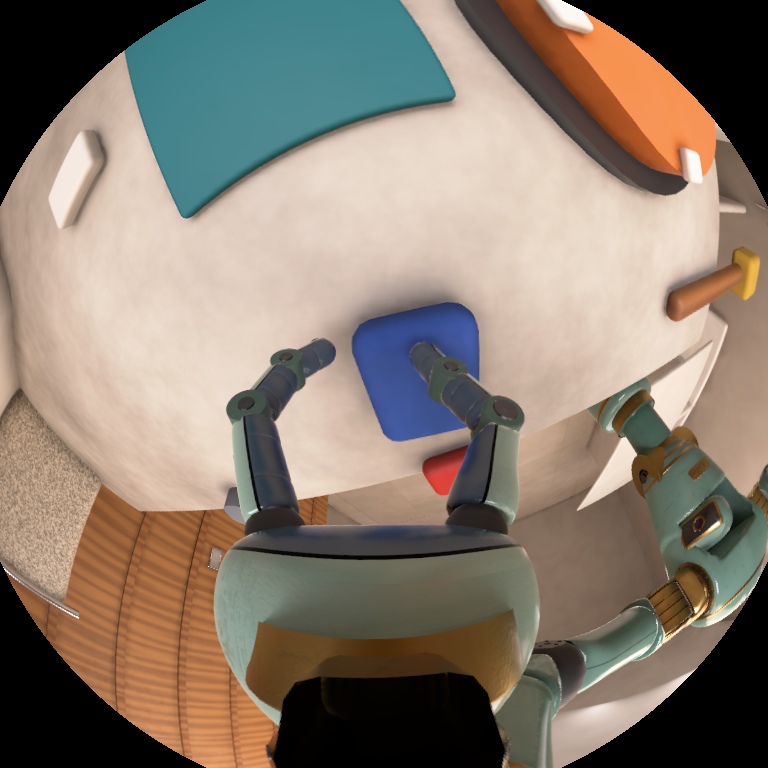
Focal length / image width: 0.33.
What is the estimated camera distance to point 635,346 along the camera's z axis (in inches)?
5.03

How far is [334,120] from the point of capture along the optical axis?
0.174 ft

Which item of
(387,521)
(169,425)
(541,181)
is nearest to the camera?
(541,181)

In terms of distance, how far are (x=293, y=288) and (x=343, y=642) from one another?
115 millimetres

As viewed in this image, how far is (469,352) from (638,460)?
52.3 cm

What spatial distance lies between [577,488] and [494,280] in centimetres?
401.5

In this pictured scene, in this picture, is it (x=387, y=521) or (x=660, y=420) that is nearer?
(x=660, y=420)

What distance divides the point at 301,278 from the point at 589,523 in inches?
168.11

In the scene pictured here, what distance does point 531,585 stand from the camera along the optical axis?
0.03m

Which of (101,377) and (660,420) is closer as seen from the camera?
(101,377)

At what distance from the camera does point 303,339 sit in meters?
0.12

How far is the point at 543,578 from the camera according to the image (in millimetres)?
2225

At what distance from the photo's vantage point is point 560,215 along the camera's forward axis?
0.08m

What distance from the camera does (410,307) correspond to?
0.365ft

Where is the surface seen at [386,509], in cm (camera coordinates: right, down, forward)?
(2.4, 122.1, 227.7)

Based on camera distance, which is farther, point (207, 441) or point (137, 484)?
point (137, 484)

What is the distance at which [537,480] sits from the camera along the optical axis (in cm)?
221.0

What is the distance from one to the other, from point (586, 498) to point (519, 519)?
6.488 ft

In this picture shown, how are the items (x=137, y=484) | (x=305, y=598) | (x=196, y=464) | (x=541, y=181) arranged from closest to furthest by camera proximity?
(x=305, y=598) → (x=541, y=181) → (x=196, y=464) → (x=137, y=484)

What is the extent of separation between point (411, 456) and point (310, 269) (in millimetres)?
144

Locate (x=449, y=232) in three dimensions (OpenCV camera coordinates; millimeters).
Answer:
(27, -62, 90)

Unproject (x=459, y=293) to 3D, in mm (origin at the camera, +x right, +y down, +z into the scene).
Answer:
(34, -41, 107)

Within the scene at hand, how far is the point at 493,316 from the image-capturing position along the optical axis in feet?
0.38
